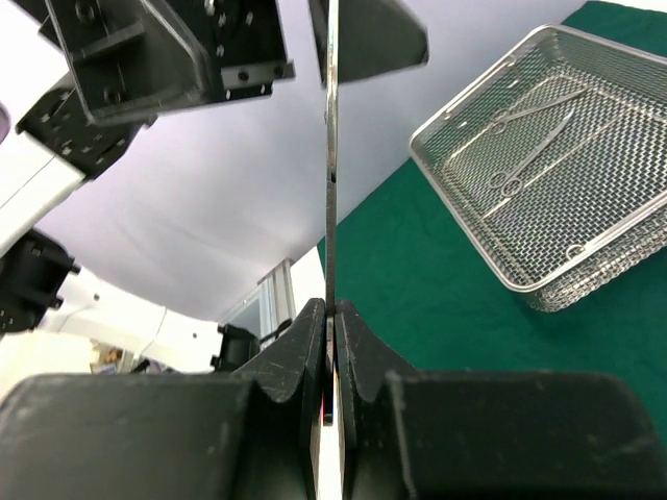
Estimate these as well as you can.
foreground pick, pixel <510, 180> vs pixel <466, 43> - Pixel <510, 180>
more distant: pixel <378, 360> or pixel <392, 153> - Pixel <392, 153>
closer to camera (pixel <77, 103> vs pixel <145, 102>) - Pixel <145, 102>
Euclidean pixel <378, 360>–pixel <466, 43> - 69.2 centimetres
